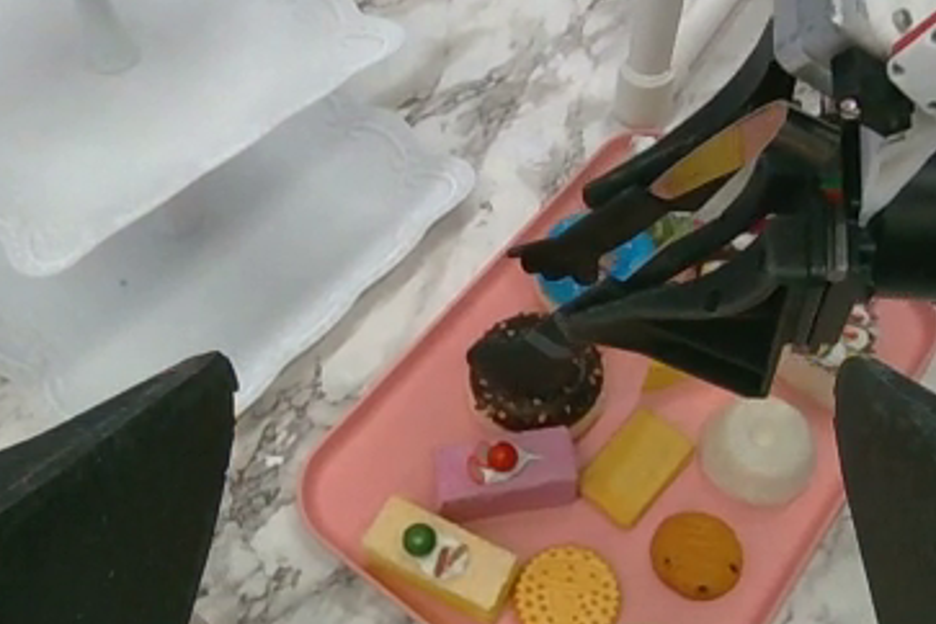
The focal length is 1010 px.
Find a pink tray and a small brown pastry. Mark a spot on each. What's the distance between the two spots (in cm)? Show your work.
Pink tray: at (377, 452), depth ≈ 49.9 cm
Small brown pastry: at (527, 388), depth ≈ 47.4 cm
Gap in the image plane ≈ 8.3 cm
Depth gap = 49.9 − 47.4 = 2.5 cm
Distance = √(gap in the image plane² + depth gap²) = √(8.3² + 2.5²) = 8.7 cm
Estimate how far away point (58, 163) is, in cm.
42.0
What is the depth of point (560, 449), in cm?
47.4
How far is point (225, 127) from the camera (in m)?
0.438
